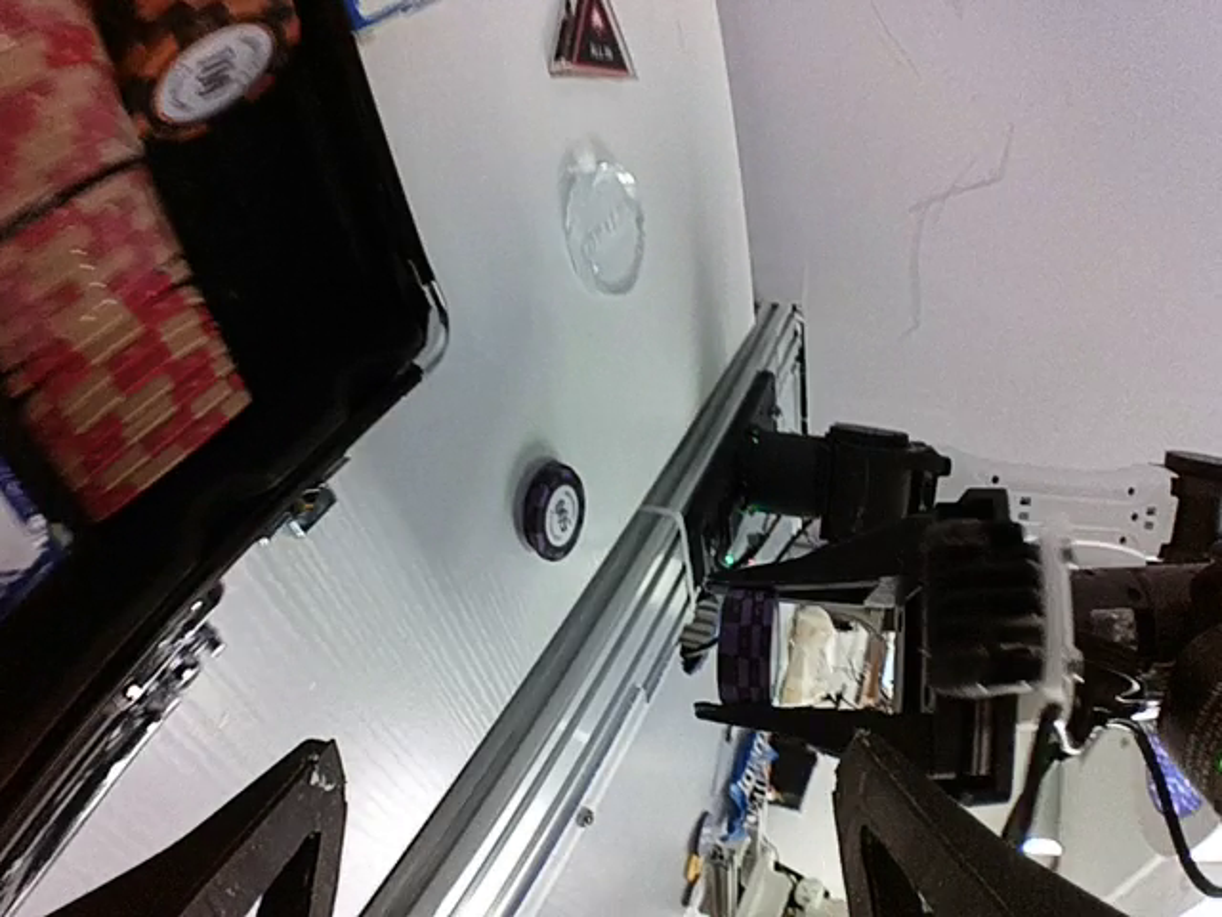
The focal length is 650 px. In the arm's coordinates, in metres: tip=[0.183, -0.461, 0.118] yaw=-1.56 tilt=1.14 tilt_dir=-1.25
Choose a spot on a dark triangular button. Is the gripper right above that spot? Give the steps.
Dark triangular button: pixel (594, 35)
Going straight down, the gripper lands at: (204, 628)
Gap right in the picture ~ 0.180 m
Gap up in the picture ~ 0.212 m
Picture right, in the arm's axes = (cos(yaw), sin(yaw)) = (cos(-1.56), sin(-1.56)) = (0.011, -1.000)
Picture up, in the arm's axes = (-sin(yaw), cos(yaw)) = (1.000, 0.011)
Move = gap right * picture right + gap up * picture up = 0.180 * (0.011, -1.000) + 0.212 * (1.000, 0.011) = (0.214, -0.178) m
Goal = tip + move = (0.183, -0.461) + (0.214, -0.178) = (0.397, -0.639) m
Distance to move = sqrt(0.214**2 + (-0.178)**2) = 0.278 m
Lined up (within 0.02 m)? 0.278 >= 0.02, so no
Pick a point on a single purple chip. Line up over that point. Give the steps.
Single purple chip: pixel (556, 509)
Going straight down, the gripper lands at: (204, 628)
Gap right in the picture ~ 0.156 m
Gap up in the picture ~ -0.002 m
Picture right, in the arm's axes = (cos(yaw), sin(yaw)) = (cos(-1.56), sin(-1.56)) = (0.011, -1.000)
Picture up, in the arm's axes = (-sin(yaw), cos(yaw)) = (1.000, 0.011)
Move = gap right * picture right + gap up * picture up = 0.156 * (0.011, -1.000) + (-0.002) * (1.000, 0.011) = (0.000, -0.156) m
Goal = tip + move = (0.183, -0.461) + (0.000, -0.156) = (0.183, -0.617) m
Distance to move = sqrt(0.000**2 + (-0.156)**2) = 0.156 m
Already lined up (within 0.02 m)? 0.156 >= 0.02, so no
